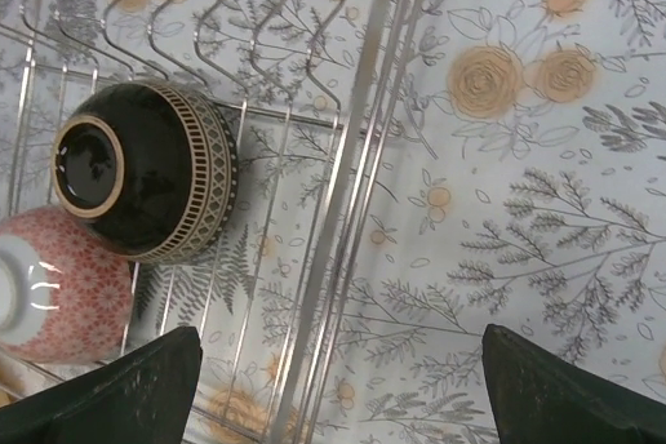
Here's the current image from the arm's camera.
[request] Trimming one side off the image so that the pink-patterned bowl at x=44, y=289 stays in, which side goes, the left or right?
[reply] right
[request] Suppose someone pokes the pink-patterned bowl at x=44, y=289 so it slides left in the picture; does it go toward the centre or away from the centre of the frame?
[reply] away from the centre
